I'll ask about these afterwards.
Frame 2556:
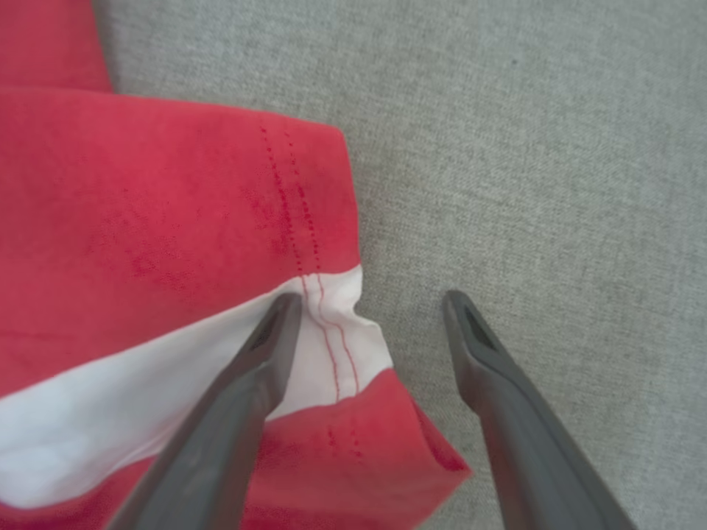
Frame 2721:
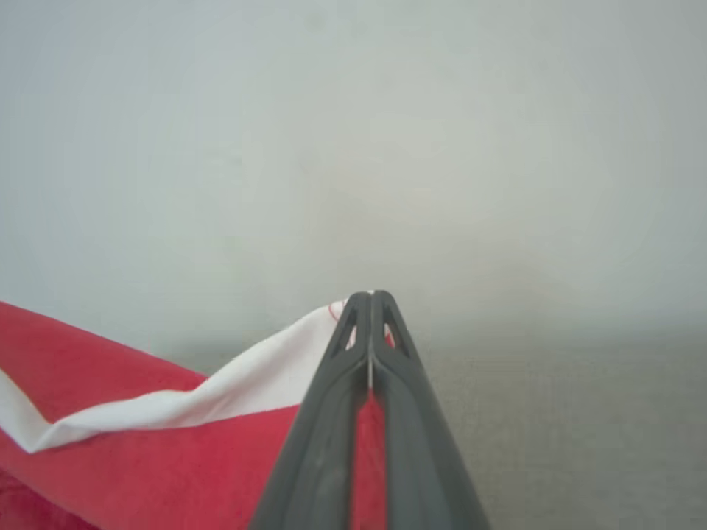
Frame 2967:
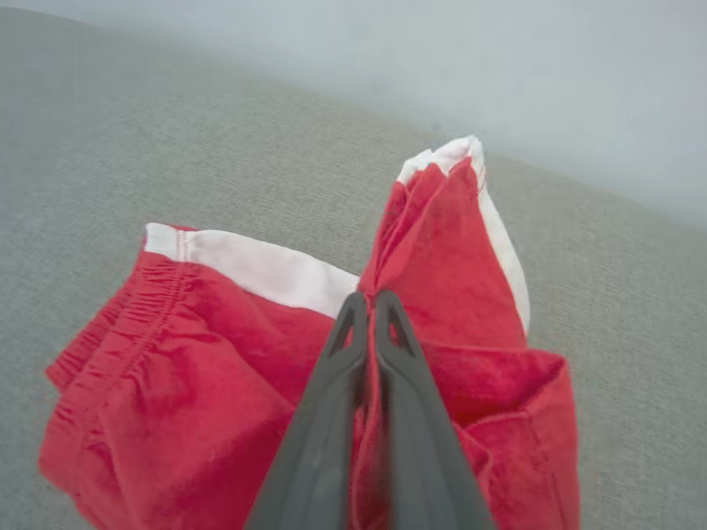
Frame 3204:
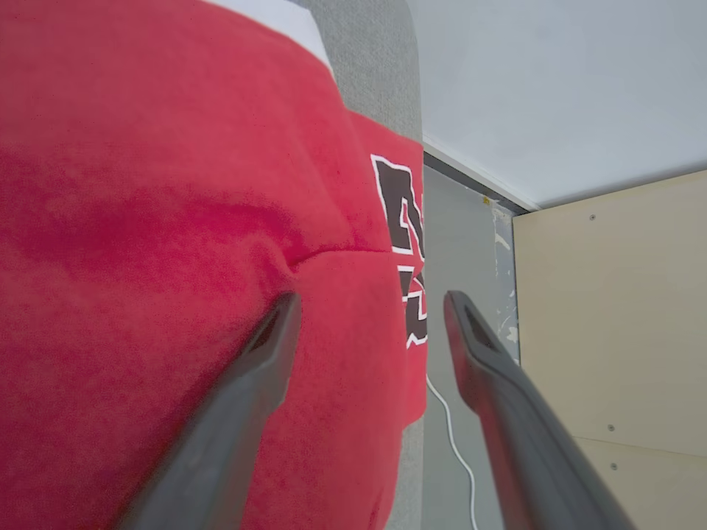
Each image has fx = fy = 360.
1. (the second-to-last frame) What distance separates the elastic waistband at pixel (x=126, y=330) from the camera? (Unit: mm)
Somewhere near 165 millimeters.
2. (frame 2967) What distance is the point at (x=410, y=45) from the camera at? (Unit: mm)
It's about 399 millimeters away.
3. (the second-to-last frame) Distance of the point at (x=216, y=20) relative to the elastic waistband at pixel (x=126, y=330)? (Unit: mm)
About 452 millimeters apart.
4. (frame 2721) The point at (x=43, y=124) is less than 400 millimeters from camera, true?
nope
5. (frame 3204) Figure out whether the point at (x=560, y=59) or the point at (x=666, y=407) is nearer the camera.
That would be the point at (x=560, y=59).
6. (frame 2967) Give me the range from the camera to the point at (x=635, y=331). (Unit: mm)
It's 209 millimeters away.
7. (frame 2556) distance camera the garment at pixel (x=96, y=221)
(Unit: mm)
108 millimeters from the camera.
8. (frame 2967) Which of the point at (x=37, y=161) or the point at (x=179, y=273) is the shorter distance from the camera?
Should be the point at (x=179, y=273).
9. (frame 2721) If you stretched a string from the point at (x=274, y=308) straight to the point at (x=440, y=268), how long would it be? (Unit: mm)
About 300 millimeters apart.
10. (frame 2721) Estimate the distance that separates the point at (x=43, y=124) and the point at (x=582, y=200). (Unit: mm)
737 millimeters or so.
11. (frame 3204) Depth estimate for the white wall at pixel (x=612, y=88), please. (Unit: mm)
The white wall at pixel (x=612, y=88) sits about 515 millimeters away.
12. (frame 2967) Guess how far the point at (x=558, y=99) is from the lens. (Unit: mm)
That's 374 millimeters.
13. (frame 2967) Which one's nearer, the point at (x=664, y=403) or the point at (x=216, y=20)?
The point at (x=664, y=403) is nearer.
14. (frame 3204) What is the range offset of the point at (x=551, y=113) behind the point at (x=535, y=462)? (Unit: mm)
by 516 millimeters
